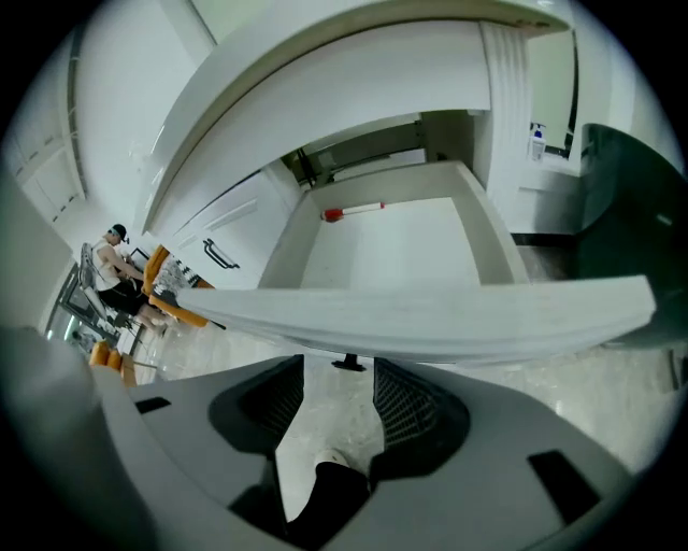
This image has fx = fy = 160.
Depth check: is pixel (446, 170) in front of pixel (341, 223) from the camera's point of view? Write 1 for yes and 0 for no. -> 1
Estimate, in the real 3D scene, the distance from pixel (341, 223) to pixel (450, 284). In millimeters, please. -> 192 millimeters.
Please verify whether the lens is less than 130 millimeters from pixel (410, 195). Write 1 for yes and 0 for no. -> 0
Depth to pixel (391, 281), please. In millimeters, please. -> 190 millimeters.
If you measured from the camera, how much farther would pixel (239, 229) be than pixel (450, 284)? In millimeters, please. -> 147 millimeters.
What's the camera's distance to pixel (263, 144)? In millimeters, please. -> 161 millimeters.
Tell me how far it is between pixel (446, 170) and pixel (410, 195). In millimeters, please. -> 65 millimeters.
